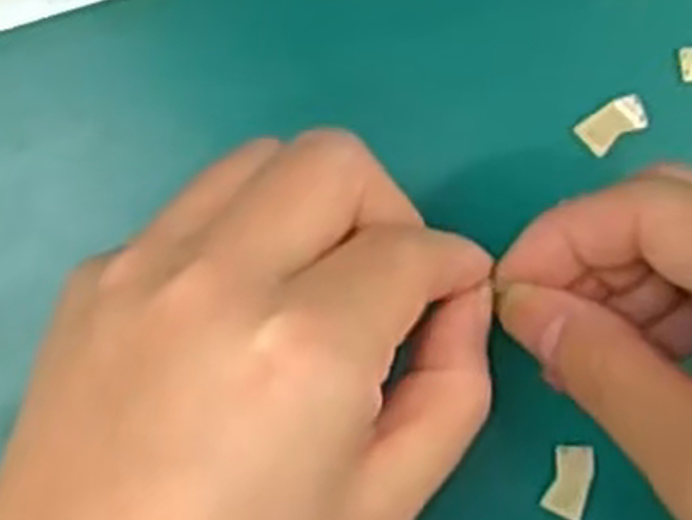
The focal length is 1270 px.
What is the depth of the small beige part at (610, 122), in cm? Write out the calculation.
Opposite edges: (581, 145), (643, 104)
True span ≈ 2.2 cm
Apparent span = sqrt((643 - 581)^2 + (145 - 104)^2) = 74 px
Depth = focal length * true span / apparent span = 1270 * 2.2 / 74 = 37.8 cm
